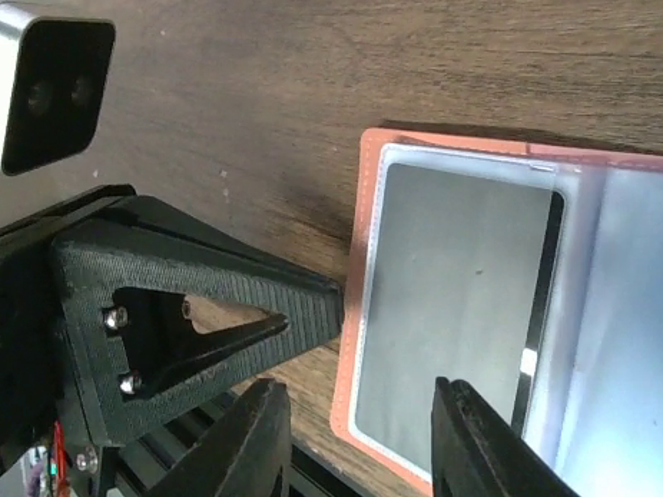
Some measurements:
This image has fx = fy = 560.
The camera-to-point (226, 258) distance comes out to 0.165 meters.
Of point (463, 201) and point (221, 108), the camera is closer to point (463, 201).
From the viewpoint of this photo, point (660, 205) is 0.112 meters away.
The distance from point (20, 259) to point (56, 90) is 0.046 meters.
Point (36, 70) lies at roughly 0.140 meters from the camera.
